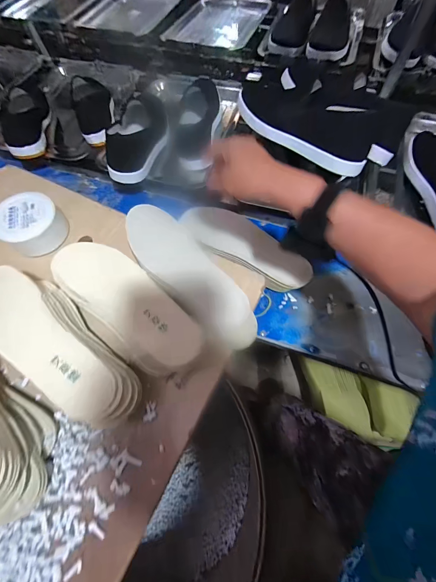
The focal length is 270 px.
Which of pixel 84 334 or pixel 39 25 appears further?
pixel 39 25

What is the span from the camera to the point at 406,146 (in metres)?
0.56

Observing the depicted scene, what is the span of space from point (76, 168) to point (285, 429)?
2.437 feet

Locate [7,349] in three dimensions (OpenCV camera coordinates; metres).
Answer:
(-0.262, 0.074, 0.339)

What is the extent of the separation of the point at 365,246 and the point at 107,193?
1.879 feet

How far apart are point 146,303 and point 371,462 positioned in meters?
0.41

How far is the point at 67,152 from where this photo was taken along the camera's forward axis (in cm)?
72.0

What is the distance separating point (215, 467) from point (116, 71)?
1071mm

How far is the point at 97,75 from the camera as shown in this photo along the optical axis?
77.3 centimetres

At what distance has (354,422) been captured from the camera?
29.48 inches

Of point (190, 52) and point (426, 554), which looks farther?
point (190, 52)

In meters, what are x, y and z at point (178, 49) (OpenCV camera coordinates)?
(-0.115, -0.710, 0.830)

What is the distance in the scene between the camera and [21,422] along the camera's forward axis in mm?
332

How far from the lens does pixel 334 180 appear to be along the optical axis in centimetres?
48.7

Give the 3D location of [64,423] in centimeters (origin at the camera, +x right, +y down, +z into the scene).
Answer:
(-21.0, 18.3, 36.6)

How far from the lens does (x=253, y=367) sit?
982 mm

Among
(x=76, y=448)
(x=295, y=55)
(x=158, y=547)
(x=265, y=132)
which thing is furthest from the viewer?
(x=295, y=55)

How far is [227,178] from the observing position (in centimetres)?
33.3

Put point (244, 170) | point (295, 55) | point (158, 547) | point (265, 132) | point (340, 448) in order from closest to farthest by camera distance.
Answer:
point (244, 170)
point (340, 448)
point (265, 132)
point (158, 547)
point (295, 55)

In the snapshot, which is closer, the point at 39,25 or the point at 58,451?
the point at 58,451

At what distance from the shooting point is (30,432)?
334 millimetres

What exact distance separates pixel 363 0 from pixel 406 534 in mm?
1724

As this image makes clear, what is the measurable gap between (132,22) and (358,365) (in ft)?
4.07
